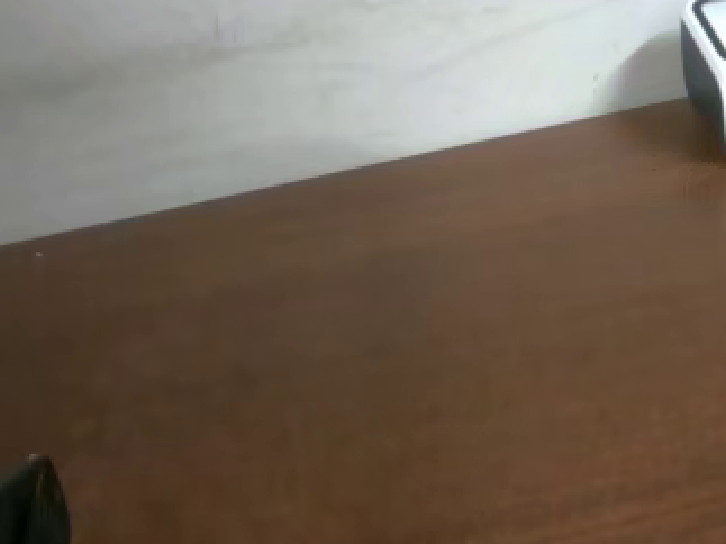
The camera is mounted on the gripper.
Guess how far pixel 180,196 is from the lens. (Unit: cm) 67.3 cm.
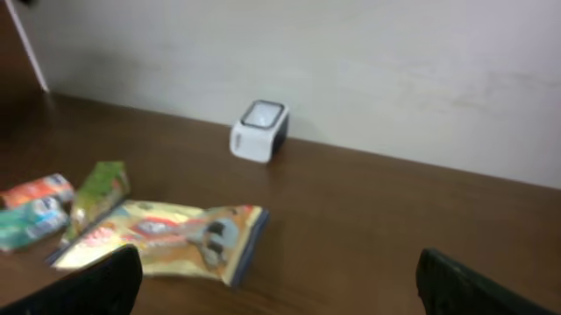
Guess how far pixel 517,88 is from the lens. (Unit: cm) 48.9 cm.
